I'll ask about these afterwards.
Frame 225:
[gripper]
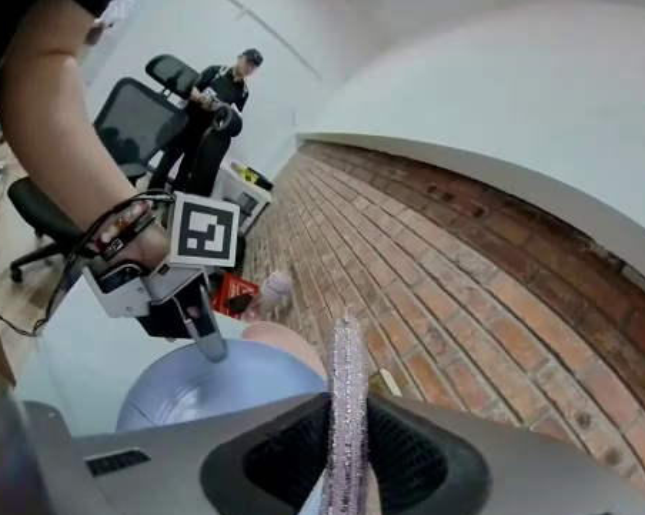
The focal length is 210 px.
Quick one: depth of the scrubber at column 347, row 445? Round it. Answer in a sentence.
Relative to the camera, the scrubber at column 347, row 445 sits at a depth of 8 cm.
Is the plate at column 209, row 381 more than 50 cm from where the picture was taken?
No.
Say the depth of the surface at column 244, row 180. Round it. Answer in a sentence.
The distance from the camera to the surface at column 244, row 180 comes out to 198 cm.
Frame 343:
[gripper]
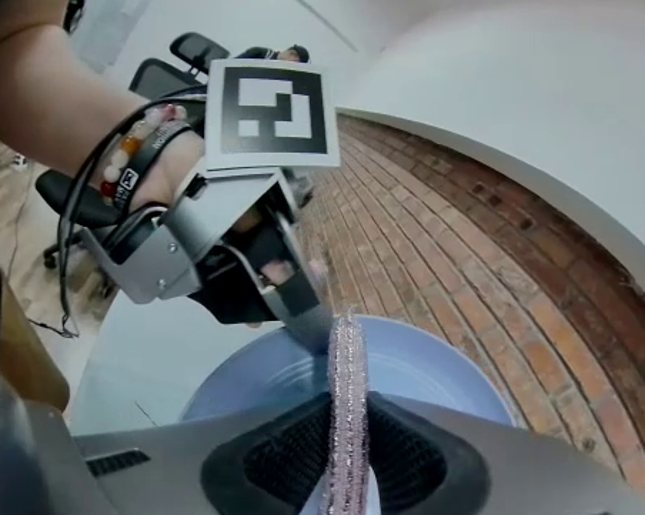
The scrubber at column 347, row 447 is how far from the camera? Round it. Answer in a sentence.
The camera depth at the scrubber at column 347, row 447 is 8 cm.
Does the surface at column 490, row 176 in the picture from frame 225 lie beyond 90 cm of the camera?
No.
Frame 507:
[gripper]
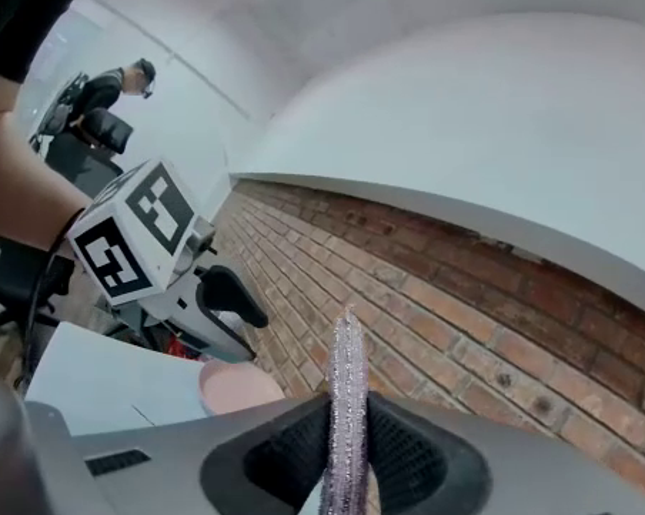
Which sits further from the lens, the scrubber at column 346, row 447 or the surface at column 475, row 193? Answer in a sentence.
In terms of distance to the camera, between the surface at column 475, row 193 and the scrubber at column 346, row 447 the larger belongs to the surface at column 475, row 193.
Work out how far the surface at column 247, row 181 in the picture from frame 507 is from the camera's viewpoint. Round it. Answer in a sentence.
The camera depth at the surface at column 247, row 181 in the picture from frame 507 is 230 cm.
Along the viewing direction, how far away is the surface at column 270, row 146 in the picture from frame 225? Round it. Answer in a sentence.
The surface at column 270, row 146 in the picture from frame 225 appears at a camera distance of 251 cm.
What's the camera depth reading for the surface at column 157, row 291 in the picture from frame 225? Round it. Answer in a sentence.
The surface at column 157, row 291 in the picture from frame 225 lies at roughly 17 cm from the camera.
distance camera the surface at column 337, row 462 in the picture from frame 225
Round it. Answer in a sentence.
The depth of the surface at column 337, row 462 in the picture from frame 225 is 7 cm.
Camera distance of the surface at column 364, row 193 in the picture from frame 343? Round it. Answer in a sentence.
The camera depth at the surface at column 364, row 193 in the picture from frame 343 is 102 cm.
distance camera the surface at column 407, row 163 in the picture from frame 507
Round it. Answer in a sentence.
The surface at column 407, row 163 in the picture from frame 507 appears at a camera distance of 50 cm.
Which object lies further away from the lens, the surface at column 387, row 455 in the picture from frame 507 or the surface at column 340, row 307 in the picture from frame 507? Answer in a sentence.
Of the surface at column 387, row 455 in the picture from frame 507 and the surface at column 340, row 307 in the picture from frame 507, the one sitting further away is the surface at column 340, row 307 in the picture from frame 507.
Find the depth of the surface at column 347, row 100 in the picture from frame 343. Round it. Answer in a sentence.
The z-distance from the camera to the surface at column 347, row 100 in the picture from frame 343 is 166 cm.
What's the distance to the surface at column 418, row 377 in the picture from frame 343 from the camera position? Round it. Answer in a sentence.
The surface at column 418, row 377 in the picture from frame 343 lies at roughly 14 cm from the camera.
